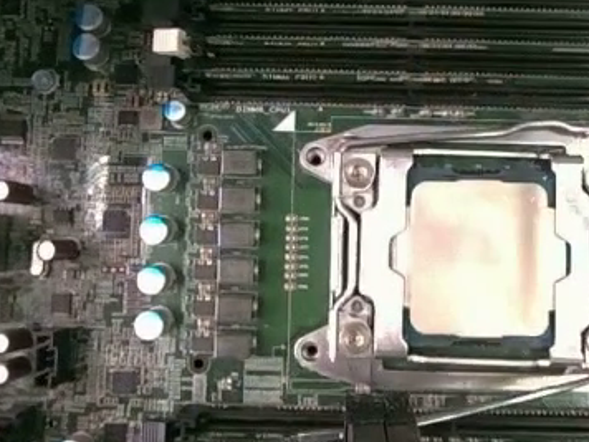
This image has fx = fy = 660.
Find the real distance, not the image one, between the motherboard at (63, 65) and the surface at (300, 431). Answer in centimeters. Close to 12.8 cm.
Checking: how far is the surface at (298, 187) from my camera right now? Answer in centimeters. The depth is 19.3 cm.
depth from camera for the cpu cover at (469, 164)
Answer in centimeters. The camera is 18.6 cm from the cpu cover at (469, 164).
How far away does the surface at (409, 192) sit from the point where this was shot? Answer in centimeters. Estimated at 18.6 cm.
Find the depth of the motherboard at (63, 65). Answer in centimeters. That's 19.9 cm.
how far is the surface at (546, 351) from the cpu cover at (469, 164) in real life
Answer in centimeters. Around 5.6 cm.
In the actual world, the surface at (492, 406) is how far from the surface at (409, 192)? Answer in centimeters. The distance is about 6.4 cm.
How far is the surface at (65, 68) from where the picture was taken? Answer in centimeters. Roughly 19.9 cm from the viewpoint.
